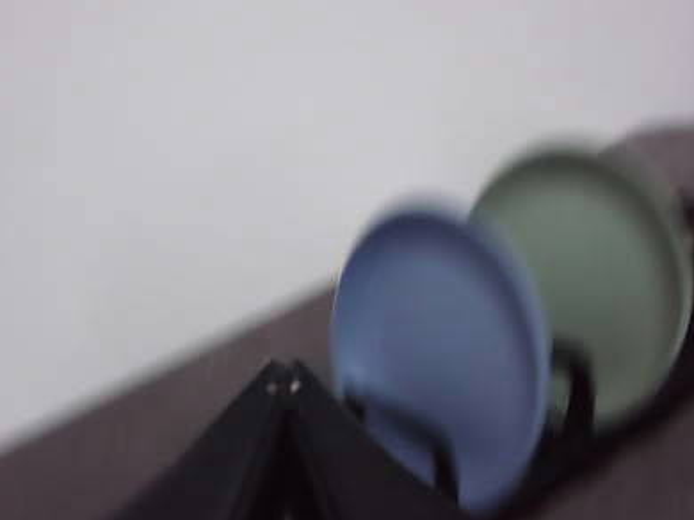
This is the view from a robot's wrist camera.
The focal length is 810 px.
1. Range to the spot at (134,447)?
It's 696 millimeters away.
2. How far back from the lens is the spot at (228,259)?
Depth: 839 millimeters.
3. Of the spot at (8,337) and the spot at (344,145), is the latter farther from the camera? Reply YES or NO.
YES.
